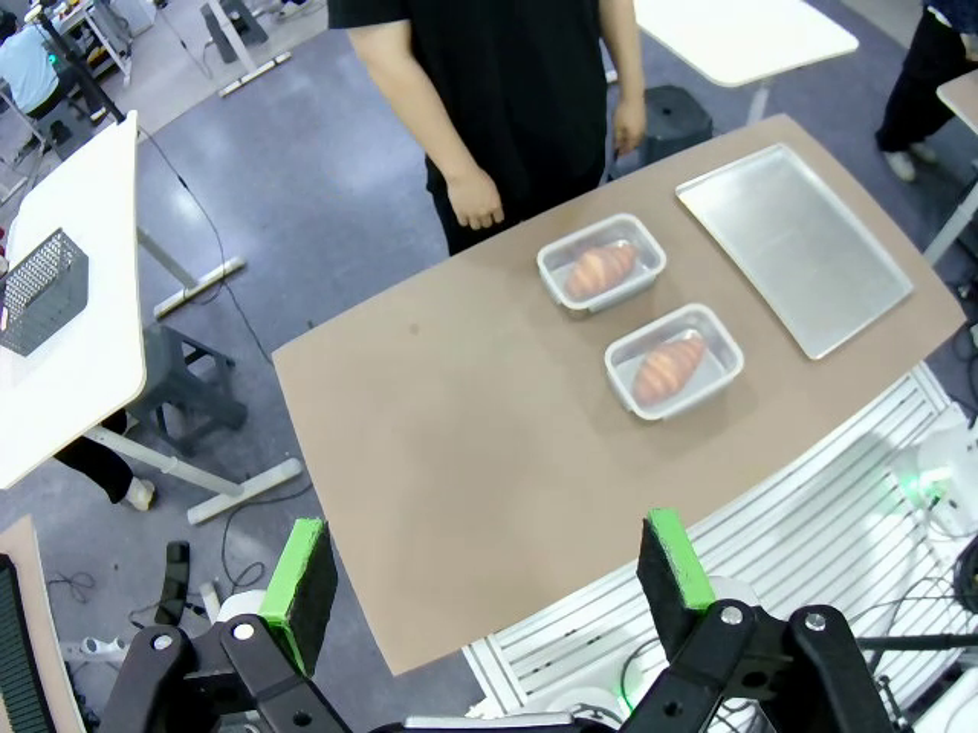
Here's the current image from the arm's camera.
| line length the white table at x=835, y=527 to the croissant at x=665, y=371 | 17 inches |
